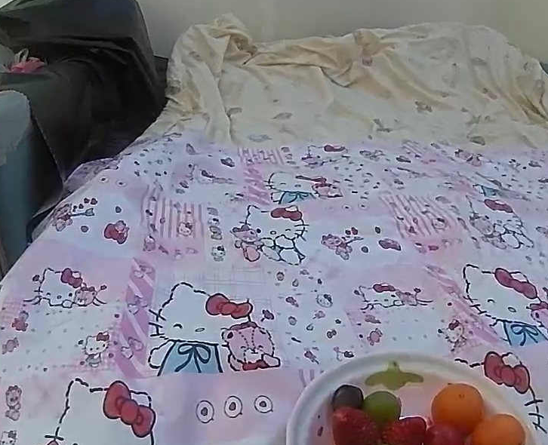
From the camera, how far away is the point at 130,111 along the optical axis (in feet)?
3.79

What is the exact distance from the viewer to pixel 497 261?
1.738 feet

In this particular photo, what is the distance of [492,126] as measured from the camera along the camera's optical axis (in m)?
1.14

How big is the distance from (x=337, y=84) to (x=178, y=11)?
1.934 feet

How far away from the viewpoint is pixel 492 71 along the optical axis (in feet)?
4.49

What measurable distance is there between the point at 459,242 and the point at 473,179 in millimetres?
243

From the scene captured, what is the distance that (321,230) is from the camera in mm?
584

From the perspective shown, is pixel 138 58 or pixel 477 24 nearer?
pixel 138 58

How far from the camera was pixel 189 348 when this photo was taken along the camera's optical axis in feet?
1.20

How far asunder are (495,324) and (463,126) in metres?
0.86

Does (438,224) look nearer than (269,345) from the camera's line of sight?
No

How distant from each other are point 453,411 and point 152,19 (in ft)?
4.91

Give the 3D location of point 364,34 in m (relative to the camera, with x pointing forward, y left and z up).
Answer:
(1.451, -0.293, 0.642)

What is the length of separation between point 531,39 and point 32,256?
170.4cm

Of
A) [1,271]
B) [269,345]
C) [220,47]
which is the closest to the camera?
[269,345]

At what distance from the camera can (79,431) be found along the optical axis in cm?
28.7

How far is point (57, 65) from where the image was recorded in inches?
35.34

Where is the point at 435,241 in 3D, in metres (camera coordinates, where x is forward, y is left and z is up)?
(0.567, -0.205, -0.019)

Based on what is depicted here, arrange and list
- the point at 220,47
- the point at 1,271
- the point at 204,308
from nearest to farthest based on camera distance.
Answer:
the point at 204,308
the point at 1,271
the point at 220,47

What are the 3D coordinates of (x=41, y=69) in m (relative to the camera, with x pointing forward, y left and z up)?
(0.813, 0.452, 0.327)

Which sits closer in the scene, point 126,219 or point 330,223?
point 126,219

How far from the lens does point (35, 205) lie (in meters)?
0.55

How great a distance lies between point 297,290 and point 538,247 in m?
0.35
